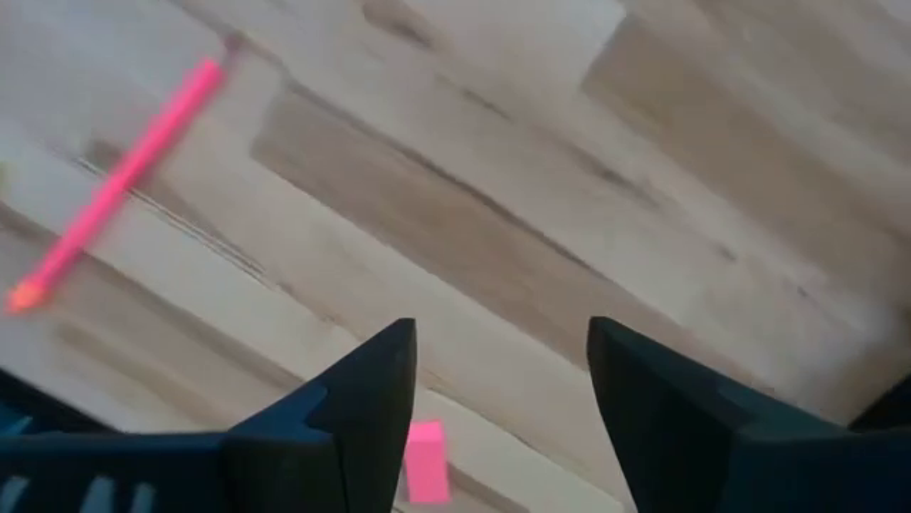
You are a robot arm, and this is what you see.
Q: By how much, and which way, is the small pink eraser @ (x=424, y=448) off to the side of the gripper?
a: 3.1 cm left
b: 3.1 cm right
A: a
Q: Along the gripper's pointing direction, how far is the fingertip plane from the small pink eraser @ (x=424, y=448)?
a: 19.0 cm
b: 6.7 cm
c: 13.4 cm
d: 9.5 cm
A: d
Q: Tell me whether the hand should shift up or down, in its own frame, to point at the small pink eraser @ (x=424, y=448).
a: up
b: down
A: b
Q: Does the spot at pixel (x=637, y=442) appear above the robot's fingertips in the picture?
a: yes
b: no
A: b
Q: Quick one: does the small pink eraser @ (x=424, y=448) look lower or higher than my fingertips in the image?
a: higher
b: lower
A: b
